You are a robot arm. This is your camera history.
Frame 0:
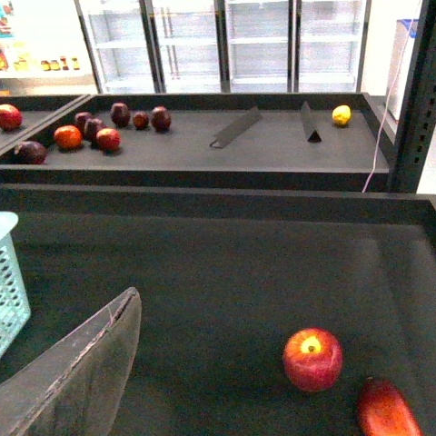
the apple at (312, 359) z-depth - 481 mm
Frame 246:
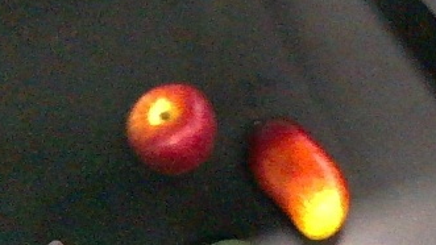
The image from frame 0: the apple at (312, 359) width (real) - 80 mm
